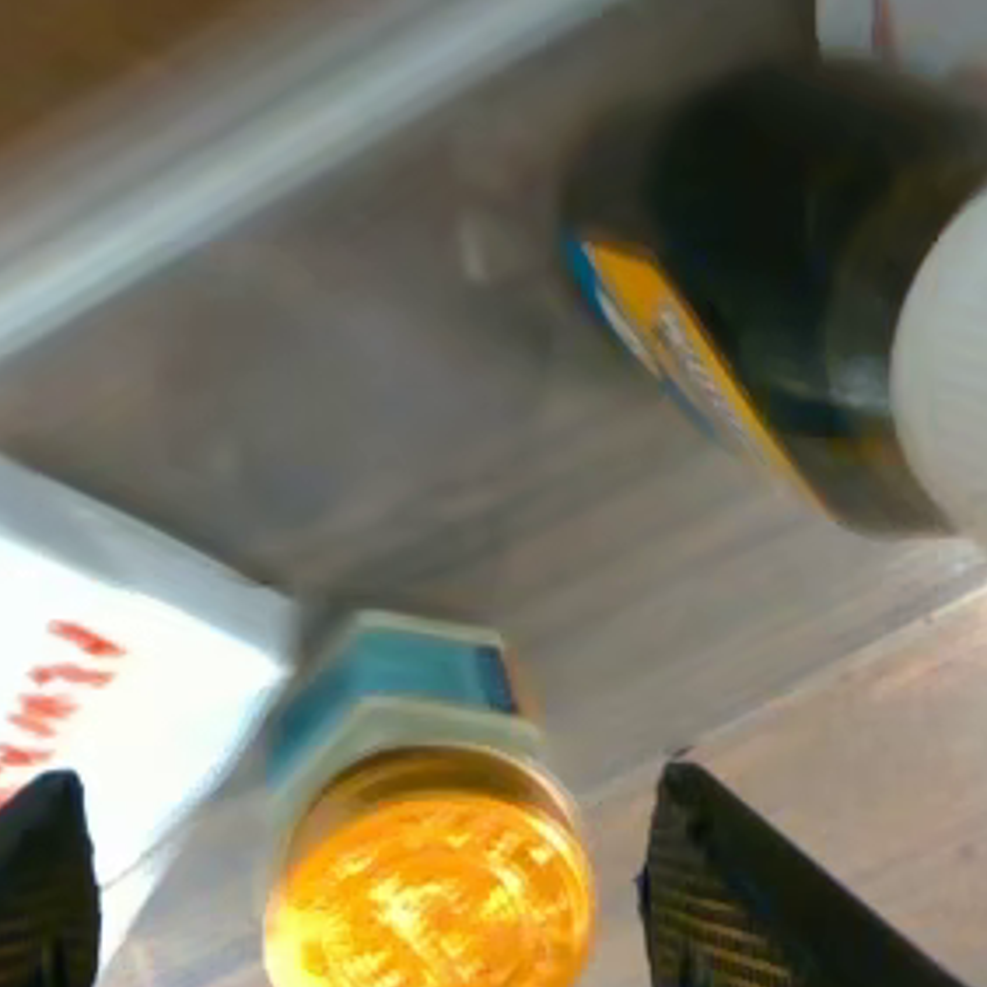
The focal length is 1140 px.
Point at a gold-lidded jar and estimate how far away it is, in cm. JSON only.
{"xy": [428, 918], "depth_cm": 13.2}
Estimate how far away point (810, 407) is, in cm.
9.5
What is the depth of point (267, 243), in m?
0.171
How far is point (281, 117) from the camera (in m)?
0.167
